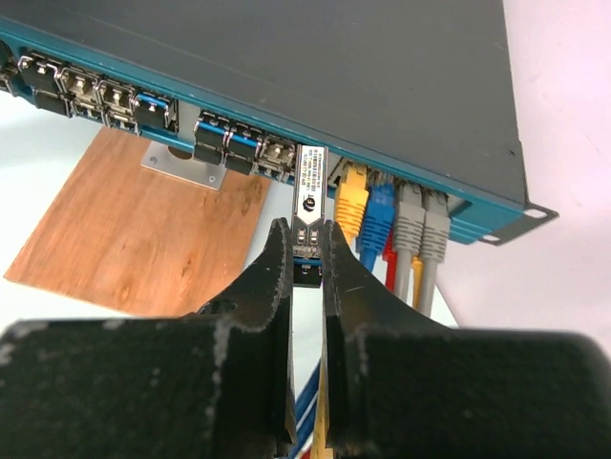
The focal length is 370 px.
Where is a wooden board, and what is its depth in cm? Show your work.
Position in the image: (135, 239)
Opposite edges: (53, 202), (242, 263)
Apparent span = √((242 - 53)² + (263 - 202)²) = 199 px
Actual span ≈ 22.0 cm
Depth = focal length · actual span / apparent span = 370 · 22.0 / 199 = 40.9 cm
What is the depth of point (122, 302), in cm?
38.9
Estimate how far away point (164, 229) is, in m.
0.432
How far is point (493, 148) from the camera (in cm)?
19.6
